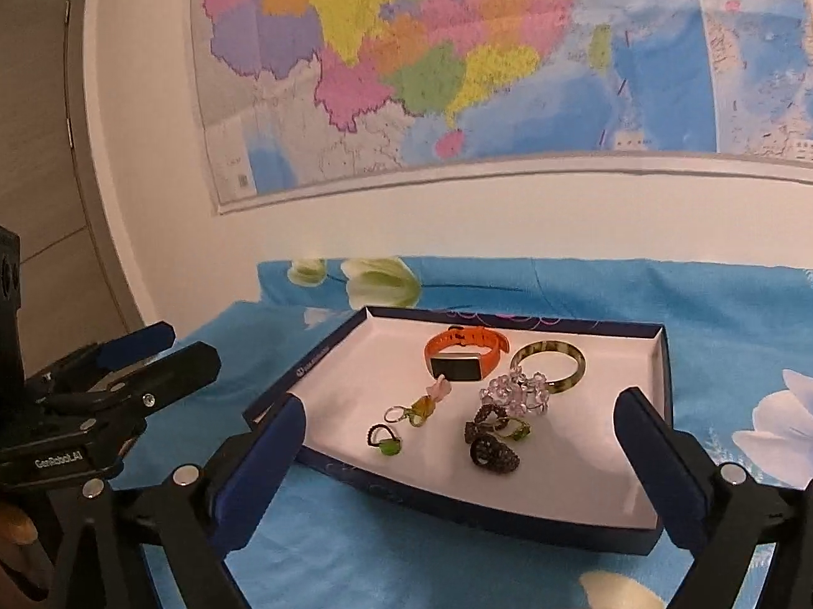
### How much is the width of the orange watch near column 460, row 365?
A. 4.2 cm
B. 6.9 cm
B

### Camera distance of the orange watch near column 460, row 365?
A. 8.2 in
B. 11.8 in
B

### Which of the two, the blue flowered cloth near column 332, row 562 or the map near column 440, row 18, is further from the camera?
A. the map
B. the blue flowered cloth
A

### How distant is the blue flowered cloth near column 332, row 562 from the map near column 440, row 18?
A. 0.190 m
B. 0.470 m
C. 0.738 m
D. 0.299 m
B

